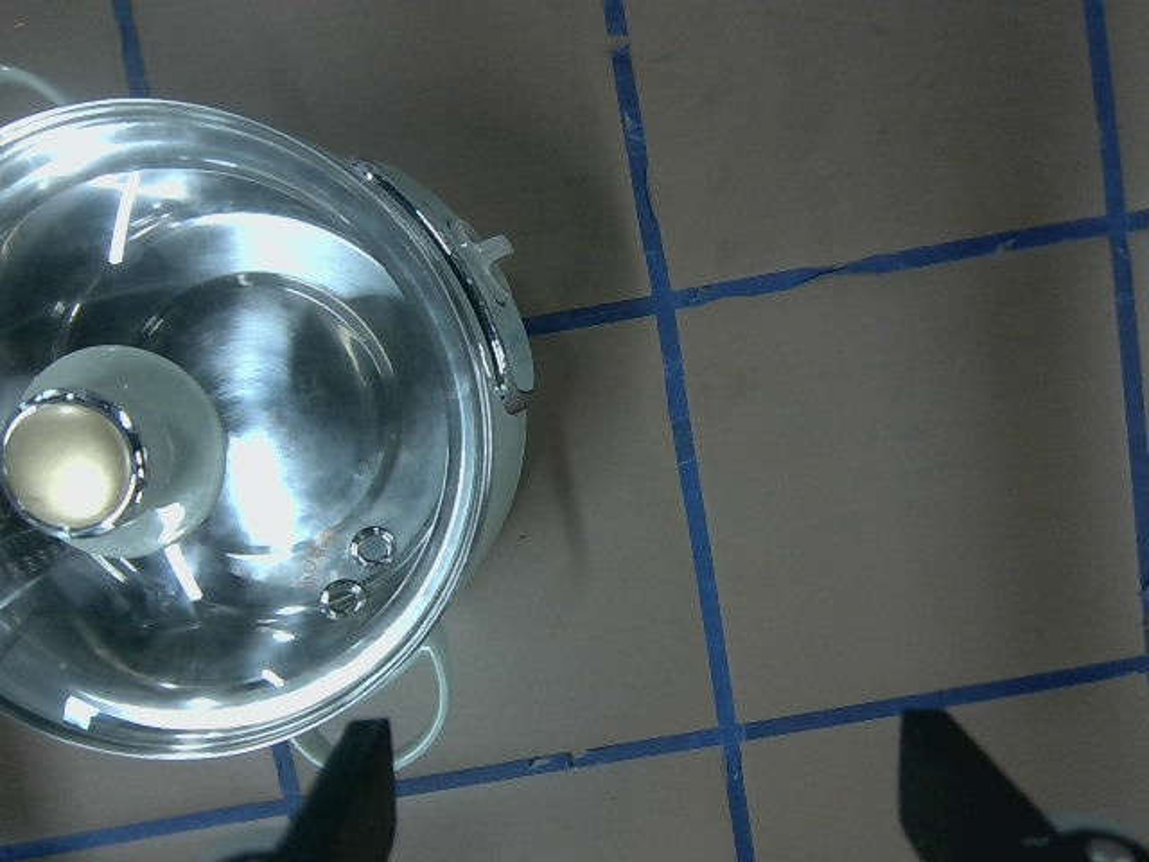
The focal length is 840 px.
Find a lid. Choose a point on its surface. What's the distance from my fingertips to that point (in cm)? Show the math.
Where the fingertips would meet: pixel (639, 731), depth ≈ 16.0 cm
Lid: pixel (198, 609), depth ≈ 37.0 cm
Forward = object depth - fingertip depth = 37.0 - 16.0 = 21.0 cm
Right of the fingertips ≈ -18.0 cm
Down from the fingertips ≈ 2.1 cm
Straight-line distance = √(forward² + right² + down²) = √(21.0² + (-18.0)² + 2.1²) = 27.7 cm
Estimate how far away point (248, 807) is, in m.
0.459
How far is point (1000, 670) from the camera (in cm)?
45.0
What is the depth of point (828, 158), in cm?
41.9
